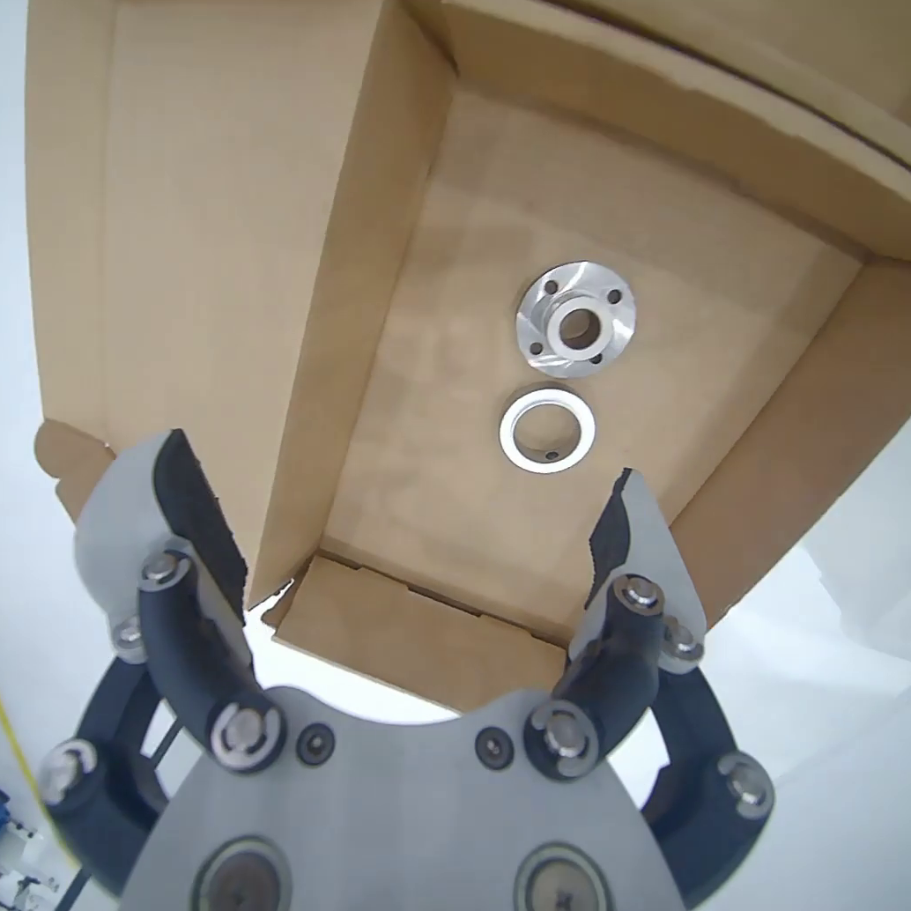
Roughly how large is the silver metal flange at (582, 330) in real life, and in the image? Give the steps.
Real size ≈ 5.5 cm
Edge pixels: (544, 273), (605, 364)
Apparent size = √((605 − 544)² + (364 − 273)²) = 110 px
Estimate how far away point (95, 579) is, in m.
0.08
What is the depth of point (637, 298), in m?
0.20
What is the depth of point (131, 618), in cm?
7.9
